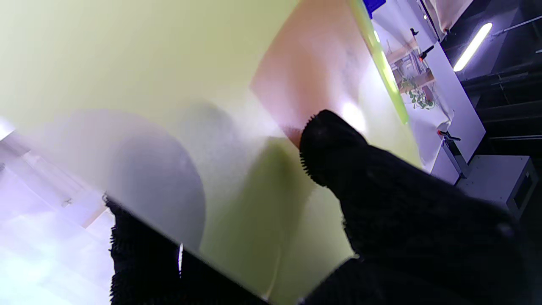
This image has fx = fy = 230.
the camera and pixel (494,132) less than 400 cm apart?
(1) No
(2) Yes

2

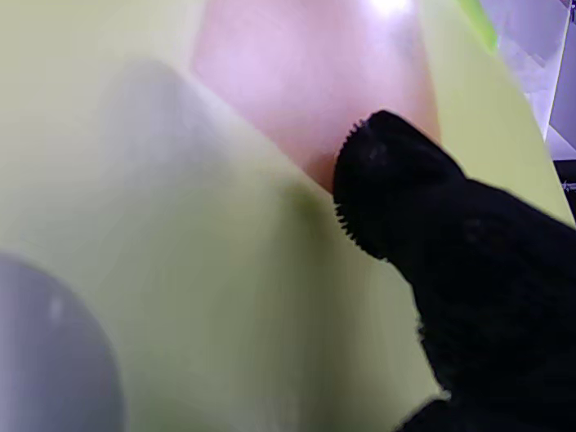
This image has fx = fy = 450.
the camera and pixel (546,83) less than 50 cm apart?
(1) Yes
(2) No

2

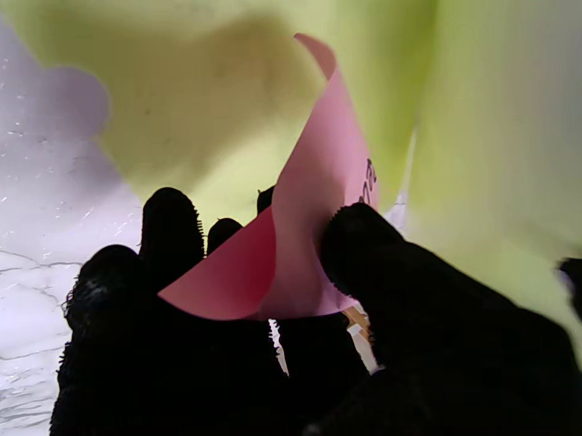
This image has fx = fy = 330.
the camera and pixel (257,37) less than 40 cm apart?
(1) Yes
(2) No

1

